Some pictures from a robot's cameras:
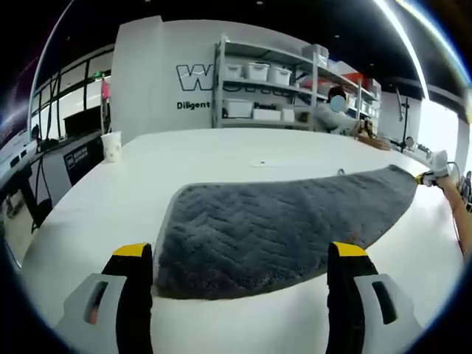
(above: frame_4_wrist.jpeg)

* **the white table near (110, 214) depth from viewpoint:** 16.7 centimeters
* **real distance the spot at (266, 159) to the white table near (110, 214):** 36.7 centimeters
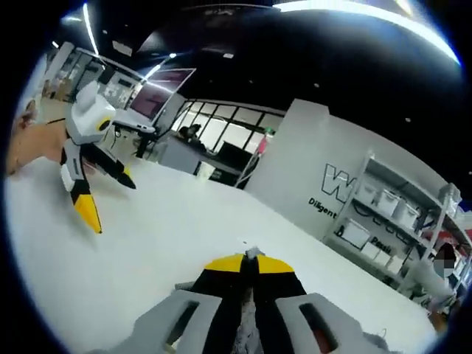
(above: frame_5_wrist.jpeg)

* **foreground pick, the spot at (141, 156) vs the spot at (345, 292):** The spot at (345, 292)
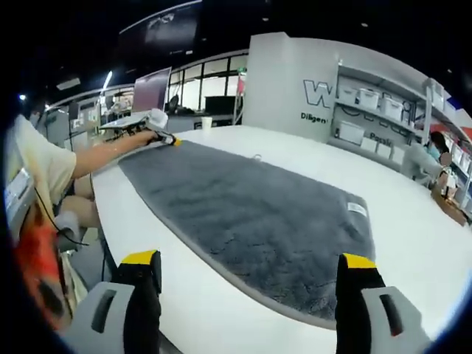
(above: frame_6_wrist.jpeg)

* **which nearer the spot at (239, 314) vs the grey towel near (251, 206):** The spot at (239, 314)
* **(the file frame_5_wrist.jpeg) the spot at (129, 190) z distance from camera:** 28.8 centimeters
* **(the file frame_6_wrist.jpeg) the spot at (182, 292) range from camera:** 12.5 centimeters
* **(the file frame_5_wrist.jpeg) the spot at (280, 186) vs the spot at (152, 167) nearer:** The spot at (152, 167)
